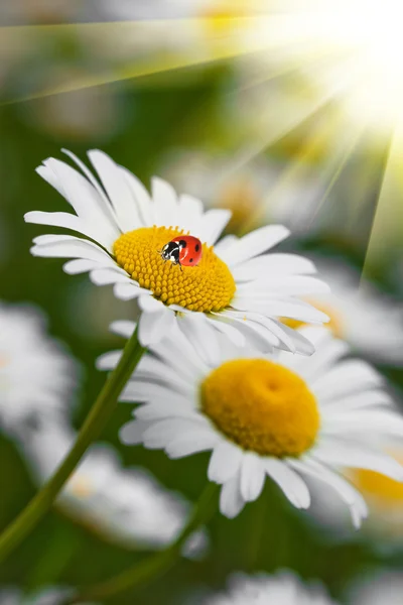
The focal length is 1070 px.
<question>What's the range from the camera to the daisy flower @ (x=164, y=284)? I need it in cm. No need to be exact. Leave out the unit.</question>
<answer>17</answer>
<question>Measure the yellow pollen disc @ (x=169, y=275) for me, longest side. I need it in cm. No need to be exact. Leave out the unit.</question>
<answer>2</answer>
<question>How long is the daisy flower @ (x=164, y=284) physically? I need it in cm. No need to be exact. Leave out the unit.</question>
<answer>5</answer>
